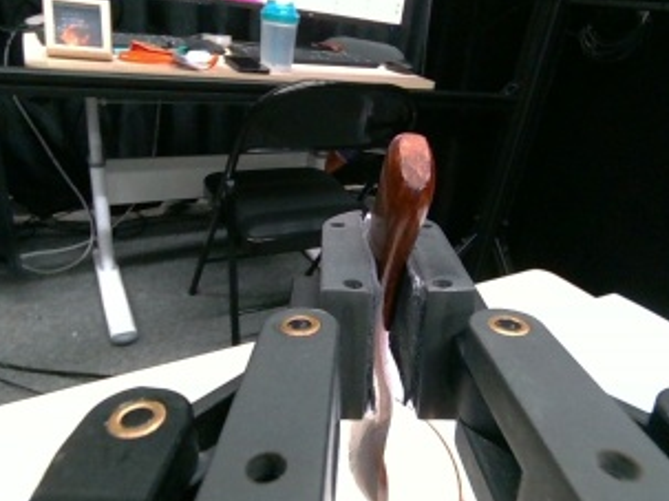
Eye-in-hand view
Report the depth value at pixel x=38, y=299.
A: 617 millimetres B: 959 millimetres C: 397 millimetres D: 1492 millimetres
Answer:
D
Which has the larger distance to the camera, pixel x=413, y=96 or the spoon at pixel x=407, y=171?
A: the spoon at pixel x=407, y=171 B: pixel x=413, y=96
Answer:
B
Pixel x=38, y=299 and the spoon at pixel x=407, y=171: distance?
A: 2586 millimetres B: 6039 millimetres C: 3952 millimetres D: 1692 millimetres
Answer:
D
Estimate the distance that separates pixel x=378, y=137 and pixel x=416, y=98.
A: 138 millimetres B: 210 millimetres
Answer:
A
Depth reading at pixel x=338, y=248?
A: 98 millimetres B: 22 millimetres C: 10 millimetres D: 46 millimetres
Answer:
A
Report the depth value at pixel x=416, y=98.
A: 710 millimetres B: 1191 millimetres
Answer:
B
